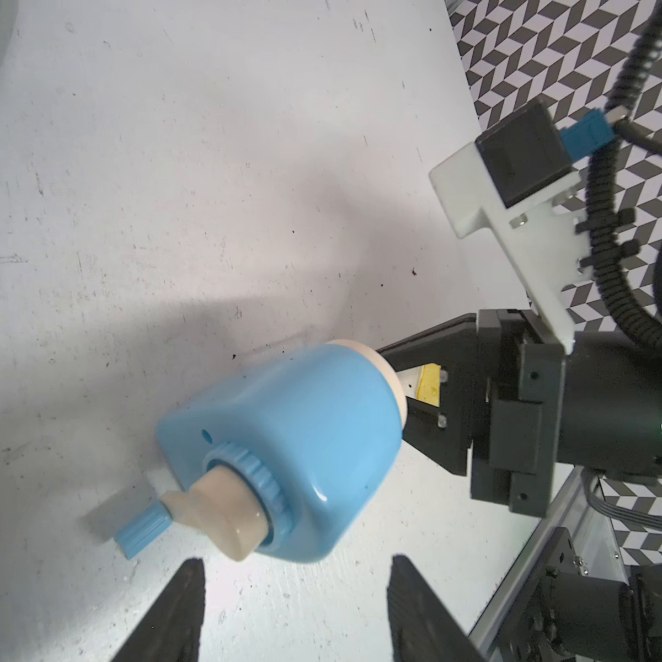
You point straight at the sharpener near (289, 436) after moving 0 cm to the right and 2 cm up.
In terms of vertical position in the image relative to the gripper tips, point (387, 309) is further up.
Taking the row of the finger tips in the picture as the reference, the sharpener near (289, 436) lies above it.
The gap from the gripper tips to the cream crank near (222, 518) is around 2 cm.
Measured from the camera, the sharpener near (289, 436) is 10 cm away.
